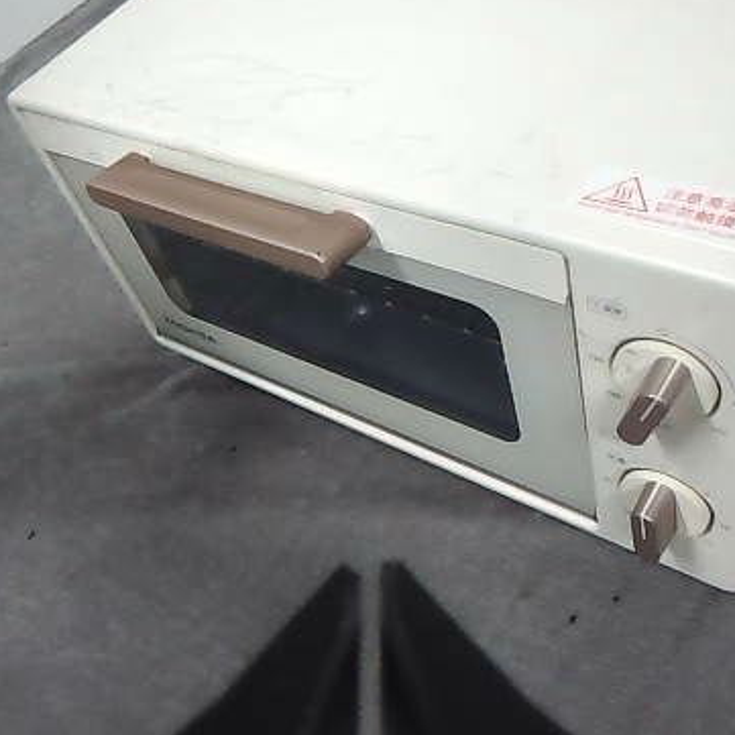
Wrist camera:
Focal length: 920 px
- side shift to align with the handle: Left by 2.6 centimeters
- the handle ahead of fingertips along the gripper's pointing direction: 22.9 centimeters
